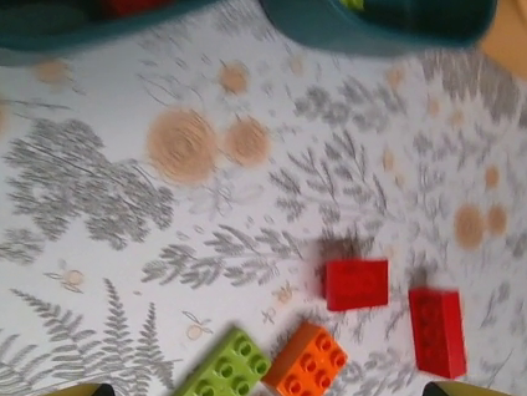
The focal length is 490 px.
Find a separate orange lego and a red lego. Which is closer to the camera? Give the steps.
Separate orange lego: pixel (312, 358), depth ~ 29.4 cm
Red lego: pixel (436, 320), depth ~ 35.0 cm
Depths: 29.4 < 35.0
Closer to the camera: separate orange lego
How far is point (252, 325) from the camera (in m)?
0.295
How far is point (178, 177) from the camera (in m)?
0.271
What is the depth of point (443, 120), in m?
0.390
